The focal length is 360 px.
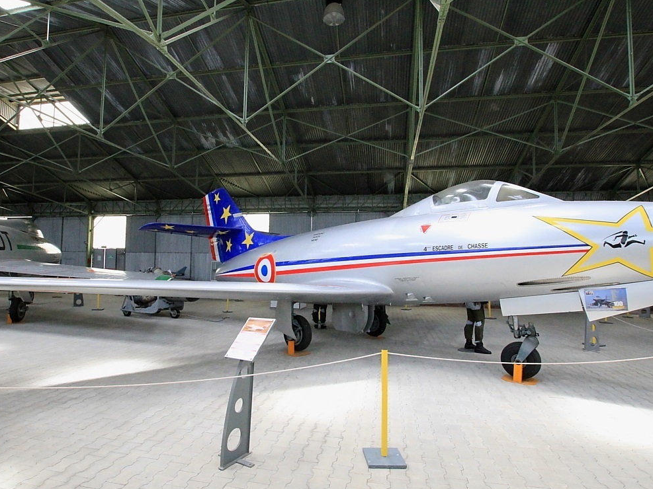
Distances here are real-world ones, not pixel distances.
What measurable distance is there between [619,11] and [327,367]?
40.9 feet

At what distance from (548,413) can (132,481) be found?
4.46m

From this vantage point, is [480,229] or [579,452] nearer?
[579,452]

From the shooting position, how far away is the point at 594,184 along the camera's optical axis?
18858 mm

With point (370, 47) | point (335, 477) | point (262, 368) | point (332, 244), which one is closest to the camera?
point (335, 477)

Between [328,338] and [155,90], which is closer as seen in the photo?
[328,338]

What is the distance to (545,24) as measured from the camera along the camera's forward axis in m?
9.23

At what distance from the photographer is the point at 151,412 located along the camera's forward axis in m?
4.16

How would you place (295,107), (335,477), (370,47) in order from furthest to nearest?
1. (295,107)
2. (370,47)
3. (335,477)

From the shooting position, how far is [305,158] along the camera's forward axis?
712 inches

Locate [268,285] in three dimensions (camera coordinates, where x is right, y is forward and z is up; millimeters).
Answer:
(-1020, 6161, -705)

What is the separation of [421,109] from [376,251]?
508 cm

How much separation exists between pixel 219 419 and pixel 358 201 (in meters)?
17.8

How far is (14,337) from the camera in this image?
8.18 m

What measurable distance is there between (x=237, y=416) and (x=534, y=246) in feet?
14.8

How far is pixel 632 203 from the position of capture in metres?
5.12

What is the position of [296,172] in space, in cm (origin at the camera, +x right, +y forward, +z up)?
(-156, 1807, 365)

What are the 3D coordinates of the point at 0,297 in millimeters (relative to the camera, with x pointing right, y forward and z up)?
(-17850, 18597, -2878)

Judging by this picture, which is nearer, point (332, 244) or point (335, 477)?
point (335, 477)

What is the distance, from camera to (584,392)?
534 centimetres

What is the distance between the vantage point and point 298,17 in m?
10.8

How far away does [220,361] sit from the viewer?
21.2 feet

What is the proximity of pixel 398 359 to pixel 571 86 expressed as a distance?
12.3 meters
